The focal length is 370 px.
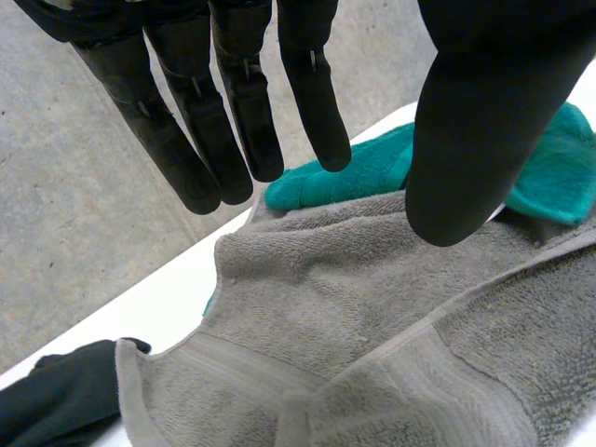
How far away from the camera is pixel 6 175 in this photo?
1.703 ft

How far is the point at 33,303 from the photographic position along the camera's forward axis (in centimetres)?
54.9

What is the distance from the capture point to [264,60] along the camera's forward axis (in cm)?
72.6

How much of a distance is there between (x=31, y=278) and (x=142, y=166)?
240 mm

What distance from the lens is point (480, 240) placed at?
0.283m

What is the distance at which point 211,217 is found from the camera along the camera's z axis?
697 mm

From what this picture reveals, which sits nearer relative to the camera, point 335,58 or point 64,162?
point 64,162

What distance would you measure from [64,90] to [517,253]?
2.064 feet

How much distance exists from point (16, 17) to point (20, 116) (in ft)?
0.446

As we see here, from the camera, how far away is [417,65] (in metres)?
0.965

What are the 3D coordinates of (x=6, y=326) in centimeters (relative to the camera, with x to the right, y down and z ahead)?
(-42.9, 14.7, 53.2)

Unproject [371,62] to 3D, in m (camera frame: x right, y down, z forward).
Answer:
(0.174, -0.395, 0.876)

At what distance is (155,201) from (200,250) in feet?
0.382

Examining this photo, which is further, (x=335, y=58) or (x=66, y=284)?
(x=335, y=58)

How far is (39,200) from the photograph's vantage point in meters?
0.544

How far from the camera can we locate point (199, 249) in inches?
25.53

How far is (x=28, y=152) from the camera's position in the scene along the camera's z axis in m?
0.531

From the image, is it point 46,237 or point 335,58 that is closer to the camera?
point 46,237

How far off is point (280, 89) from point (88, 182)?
405 mm

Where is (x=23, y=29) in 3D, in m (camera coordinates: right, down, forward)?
(-0.390, -0.280, 0.514)

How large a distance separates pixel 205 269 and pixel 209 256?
44 millimetres
